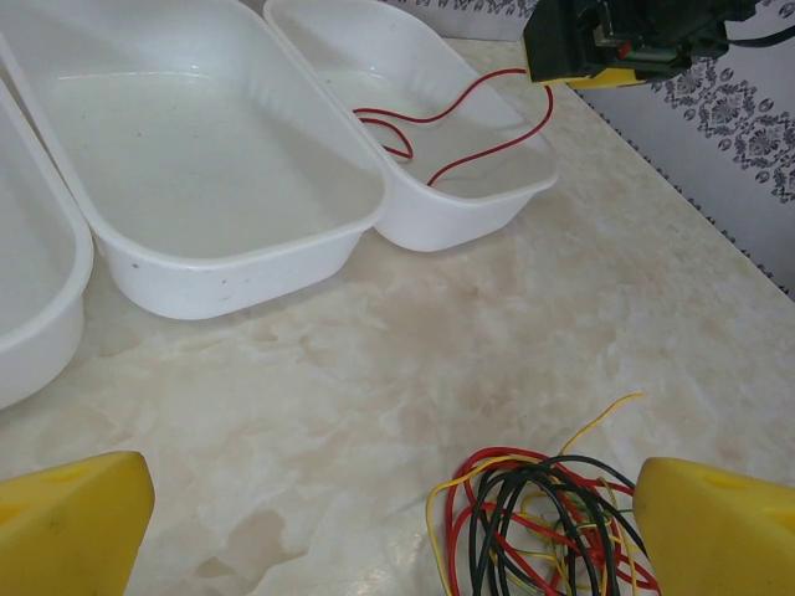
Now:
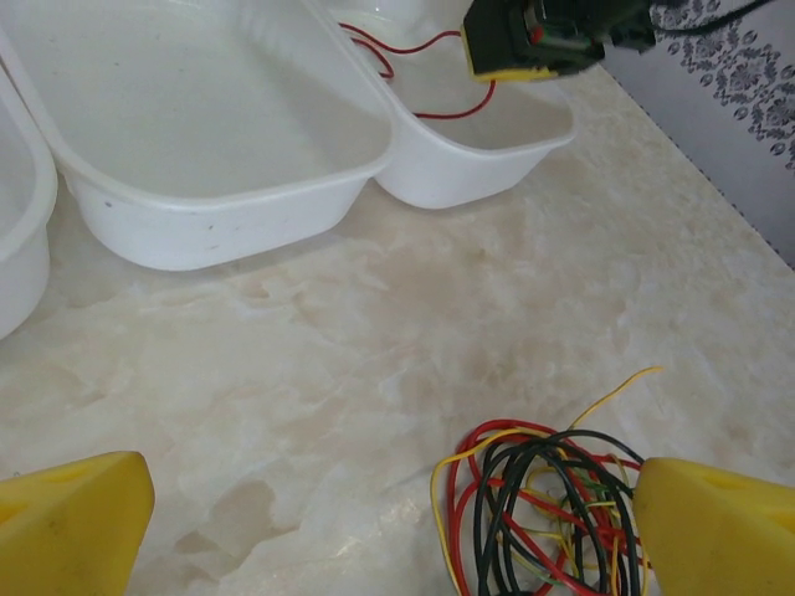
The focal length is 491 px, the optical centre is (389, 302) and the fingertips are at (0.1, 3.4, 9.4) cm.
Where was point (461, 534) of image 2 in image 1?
[457, 557]
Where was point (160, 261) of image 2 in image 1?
[180, 312]
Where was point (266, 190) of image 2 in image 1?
[272, 248]
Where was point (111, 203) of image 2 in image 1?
[138, 264]
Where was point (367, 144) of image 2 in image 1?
[363, 199]
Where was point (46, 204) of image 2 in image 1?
[85, 271]
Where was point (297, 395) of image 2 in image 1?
[304, 430]
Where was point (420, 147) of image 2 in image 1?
[412, 199]
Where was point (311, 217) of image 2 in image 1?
[313, 267]
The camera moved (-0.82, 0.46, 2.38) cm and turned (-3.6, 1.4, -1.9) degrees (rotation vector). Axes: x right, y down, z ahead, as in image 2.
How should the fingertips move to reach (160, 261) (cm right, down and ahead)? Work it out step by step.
Match in image 1: (180, 312)
Lens distortion: small
Without the rotation = (180, 312) rotated by (3.6, -1.4, 1.9) degrees = (166, 274)
Parallax in y = 274 - 261 = 13 px
Pixels from centre = 274 - 302 = -28 px
Depth = (focal length * move down - pixels from centre * move ahead) / parallax = (491 * 0.46 - (-28) * 2.38) / 13 = (225.86 - (-66.64)) / 13 = 292.5 / 13 = 22.5 cm
Right of the camera = (x - centre x) * depth / focal length = (160 - 389) * 22.5 / 491 = -10.5 cm
Down from the camera = (y - centre y) * depth / focal length = (261 - 302) * 22.5 / 491 = -1.9 cm
Offset = (right, down, depth) - fingertips = (-10.5, -1.9, 22.5) - (0.1, 3.4, 9.4) = (-10.6, -5.3, 13.1) cm
If I closed now, would that point be between the fingertips? no
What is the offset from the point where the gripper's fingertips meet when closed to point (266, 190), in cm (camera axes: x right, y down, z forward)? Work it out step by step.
Match in image 1: (272, 248)
Lens distortion: small
Without the rotation = (272, 248) rotated by (3.6, -1.4, 1.9) degrees = (261, 212)
Parallax in y = 212 - 190 = 22 px
Pixels from centre = 212 - 302 = -90 px
Depth = (focal length * move down - pixels from centre * move ahead) / parallax = (491 * 0.46 - (-90) * 2.38) / 22 = (225.86 - (-214.2)) / 22 = 440.06 / 22 = 20.0 cm
Right of the camera = (x - centre x) * depth / focal length = (266 - 389) * 20.0 / 491 = -5.0 cm
Down from the camera = (y - centre y) * depth / focal length = (190 - 302) * 20.0 / 491 = -4.6 cm
Offset = (right, down, depth) - fingertips = (-5.0, -4.6, 20.0) - (0.1, 3.4, 9.4) = (-5.1, -8.0, 10.6) cm
If I closed now, would that point be between the fingertips? no
